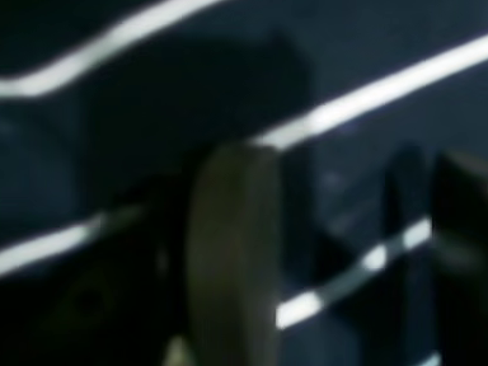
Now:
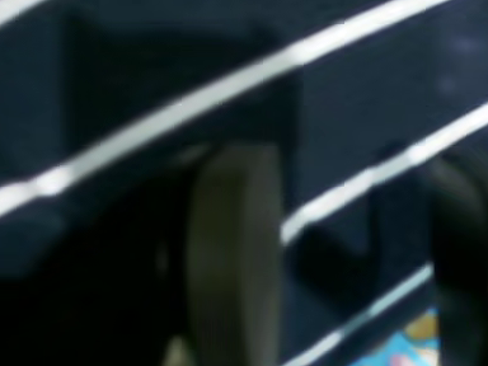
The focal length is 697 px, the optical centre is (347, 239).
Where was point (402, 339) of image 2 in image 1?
out of view
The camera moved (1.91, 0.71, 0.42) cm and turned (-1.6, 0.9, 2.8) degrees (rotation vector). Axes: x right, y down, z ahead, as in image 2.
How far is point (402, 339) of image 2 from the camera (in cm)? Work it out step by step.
In image 1: out of view, so can't triangulate
Depth by eye: about 23.9 cm
